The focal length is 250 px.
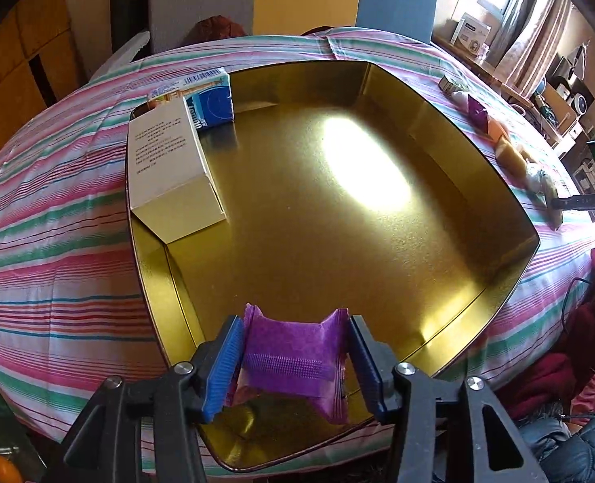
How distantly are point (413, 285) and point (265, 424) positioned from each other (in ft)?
0.458

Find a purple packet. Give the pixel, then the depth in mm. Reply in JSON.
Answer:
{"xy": [295, 356], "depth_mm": 92}

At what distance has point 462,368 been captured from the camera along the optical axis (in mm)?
141

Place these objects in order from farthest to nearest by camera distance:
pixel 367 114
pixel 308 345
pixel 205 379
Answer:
1. pixel 367 114
2. pixel 308 345
3. pixel 205 379

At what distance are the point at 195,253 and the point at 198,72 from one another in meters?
0.301

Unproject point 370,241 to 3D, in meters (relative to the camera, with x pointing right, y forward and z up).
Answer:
(0.054, 0.180, 0.001)

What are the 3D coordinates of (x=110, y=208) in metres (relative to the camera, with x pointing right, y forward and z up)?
(-0.167, 0.176, 0.033)

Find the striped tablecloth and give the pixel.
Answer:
(49, 263)

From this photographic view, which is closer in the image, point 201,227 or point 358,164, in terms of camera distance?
point 201,227

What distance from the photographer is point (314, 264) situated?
167mm

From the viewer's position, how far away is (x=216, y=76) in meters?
0.171

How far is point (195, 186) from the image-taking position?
12.9cm

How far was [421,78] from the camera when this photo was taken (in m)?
0.372

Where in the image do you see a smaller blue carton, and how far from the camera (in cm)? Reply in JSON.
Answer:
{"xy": [215, 102], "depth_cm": 18.6}

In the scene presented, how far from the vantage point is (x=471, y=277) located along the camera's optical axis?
0.176 meters

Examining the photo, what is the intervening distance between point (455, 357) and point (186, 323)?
153mm

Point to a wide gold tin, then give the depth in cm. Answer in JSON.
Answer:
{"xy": [453, 150], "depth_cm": 20.1}

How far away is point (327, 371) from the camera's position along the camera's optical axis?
0.090 meters

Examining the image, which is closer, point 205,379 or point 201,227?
point 205,379

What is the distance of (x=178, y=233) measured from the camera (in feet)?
0.511

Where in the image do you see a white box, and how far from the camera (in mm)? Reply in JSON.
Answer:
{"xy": [170, 162], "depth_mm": 129}

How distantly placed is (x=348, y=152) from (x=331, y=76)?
11.0 centimetres
